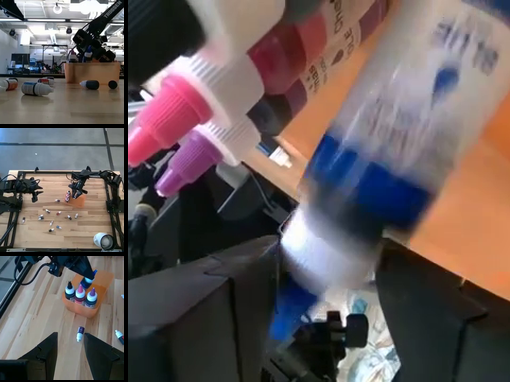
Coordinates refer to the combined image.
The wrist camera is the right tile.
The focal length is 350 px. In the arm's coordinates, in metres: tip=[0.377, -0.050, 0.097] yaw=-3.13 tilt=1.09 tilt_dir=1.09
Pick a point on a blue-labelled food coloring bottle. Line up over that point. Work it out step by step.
Blue-labelled food coloring bottle: at (408, 117)
Spot straight below the gripper: (497, 56)
Gap right in the image ≈ -0.004 m
Gap up in the image ≈ 0.044 m (measured parallel to the ground, though from here the point appears below the landing spot)
Image right, in the arm's axes = (cos(yaw), sin(yaw)) = (cos(-3.13), sin(-3.13)) = (-1.000, -0.012)
Image up, in the arm's axes = (-sin(yaw), cos(yaw)) = (0.012, -1.000)
Move = gap right * image right + gap up * image up = -0.004 * (-1.000, -0.012) + 0.044 * (0.012, -1.000) = (0.005, -0.044) m
Target = tip + move = (0.377, -0.050) + (0.005, -0.044) = (0.382, -0.094) m
Distance to move = sqrt(0.005^2 + (-0.044)^2) = 0.044 m
Lined up to begin with (within 0.02 m)? 0.044 >= 0.02, so no
